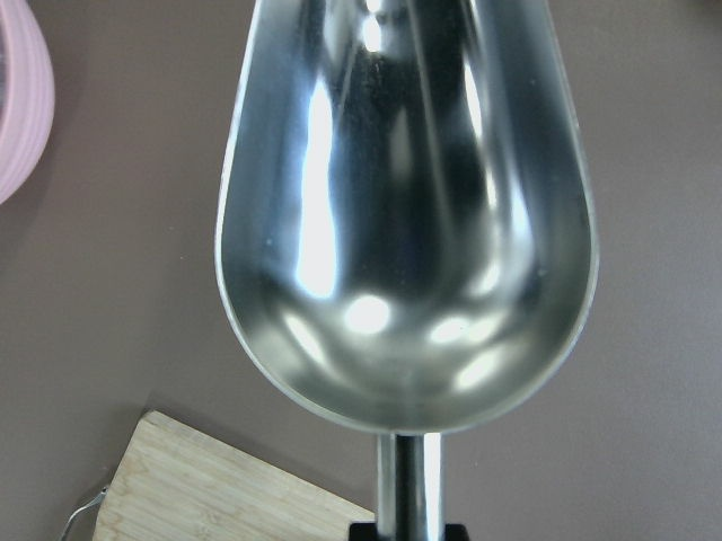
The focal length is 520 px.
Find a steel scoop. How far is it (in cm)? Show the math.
Position in the image: (407, 241)
Edges: (217, 270), (595, 270)
Size in pixels = 595 − 217 = 378 px
Physical size ≈ 10.7 cm
Distance = focal length × physical size / size in pixels = 520 × 10.7 / 378 = 14.7 cm
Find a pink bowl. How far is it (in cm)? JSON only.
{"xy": [28, 104], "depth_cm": 29.1}
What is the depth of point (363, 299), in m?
0.147
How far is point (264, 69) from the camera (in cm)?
15.3
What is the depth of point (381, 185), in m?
0.150
